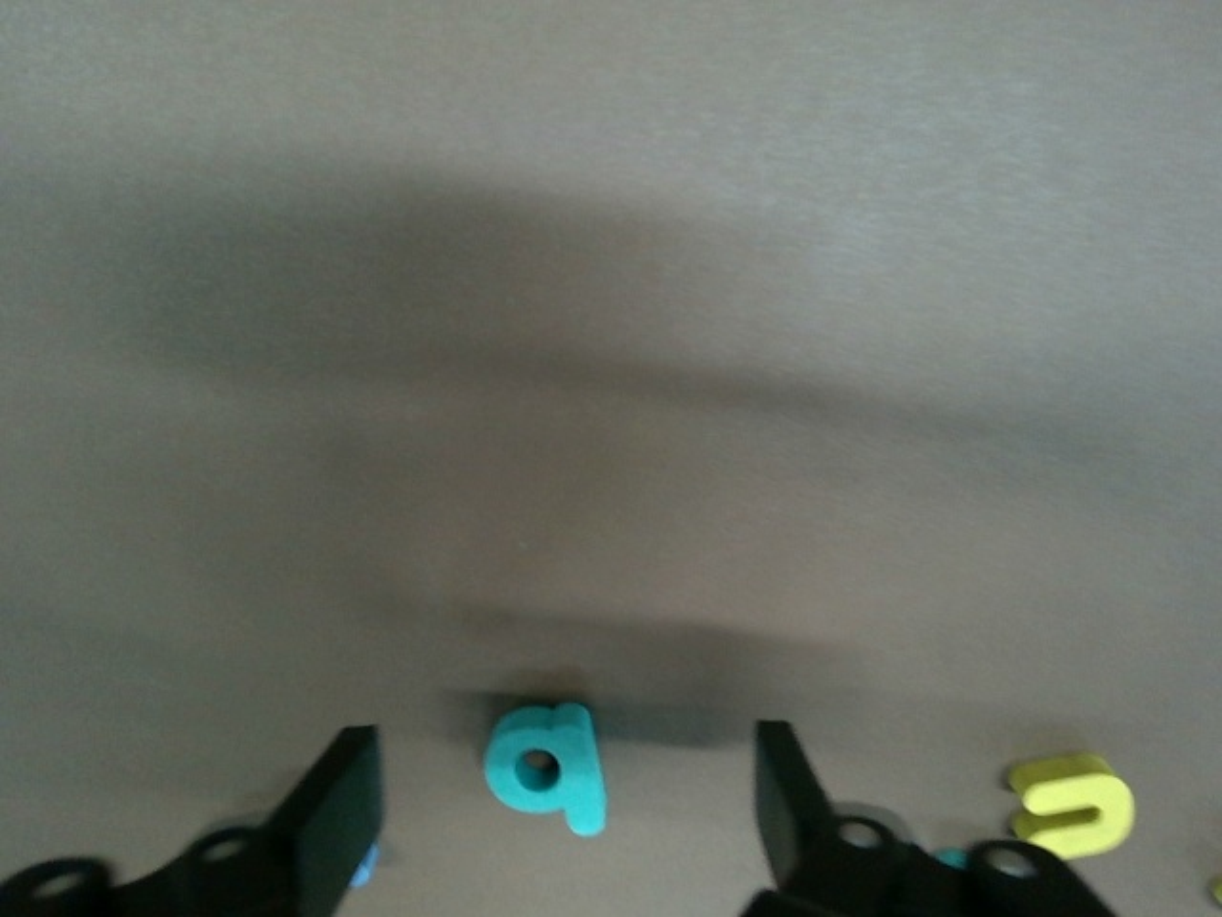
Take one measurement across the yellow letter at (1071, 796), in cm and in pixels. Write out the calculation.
True span: about 2.5 cm
Edges: (1068, 753), (1076, 857)
Apparent span = sqrt((1076 - 1068)^2 + (857 - 753)^2) = 104 px
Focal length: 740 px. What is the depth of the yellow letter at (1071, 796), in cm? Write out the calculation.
Distance = focal length * true span / apparent span = 740 * 2.5 / 104 = 17.8 cm
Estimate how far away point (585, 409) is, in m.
0.14
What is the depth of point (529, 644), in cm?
16.2
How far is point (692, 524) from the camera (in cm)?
15.2
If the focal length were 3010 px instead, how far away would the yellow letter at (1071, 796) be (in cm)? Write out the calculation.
Distance = focal length * true span / apparent span = 3010 * 2.5 / 104 = 72.4 cm
